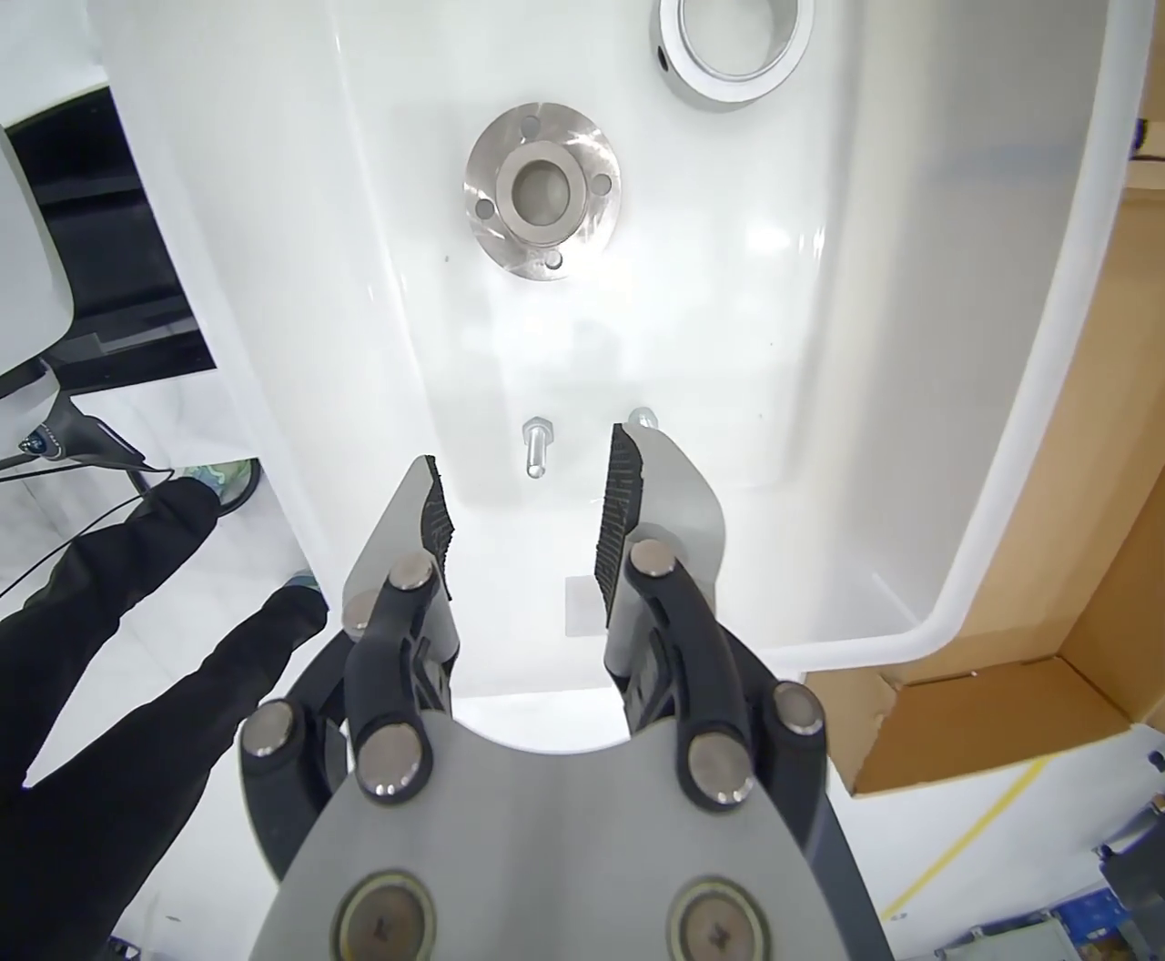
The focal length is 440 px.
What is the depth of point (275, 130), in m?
0.148
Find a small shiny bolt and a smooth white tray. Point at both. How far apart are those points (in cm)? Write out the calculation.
Small shiny bolt: pixel (535, 446), depth ≈ 20.1 cm
Smooth white tray: pixel (726, 319), depth ≈ 18.1 cm
Offset across the image ≈ 9.7 cm
Depth offset = 20.1 − 18.1 = 2.0 cm
Straight-line distance = √(offset across the image² + depth offset²) = √(9.7² + 2.0²) = 9.9 cm
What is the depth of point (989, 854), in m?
2.271
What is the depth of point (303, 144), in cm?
15.3
